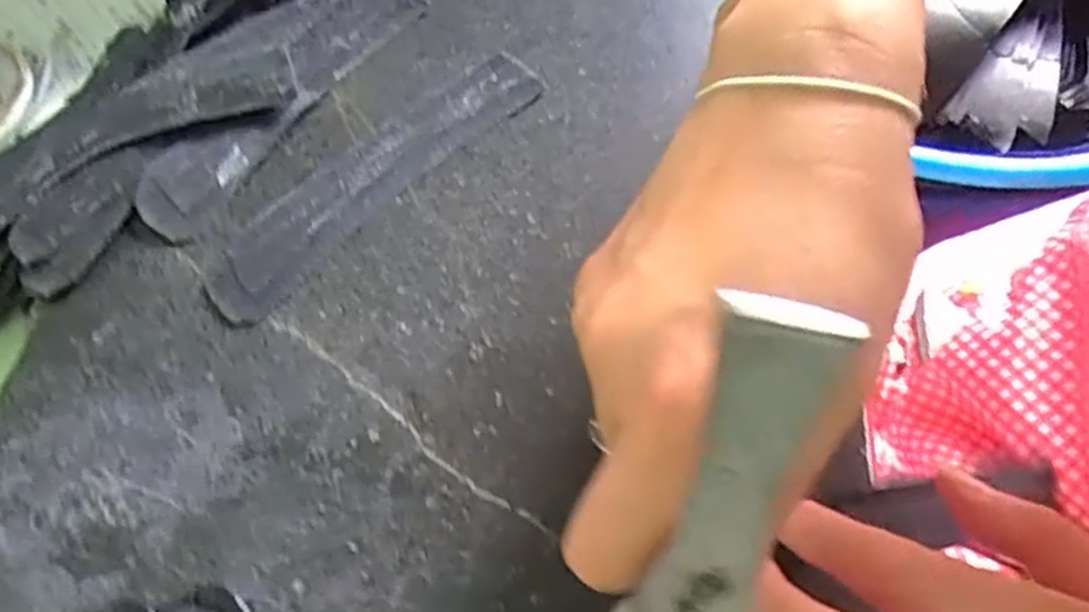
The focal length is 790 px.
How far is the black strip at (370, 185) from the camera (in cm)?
32.3
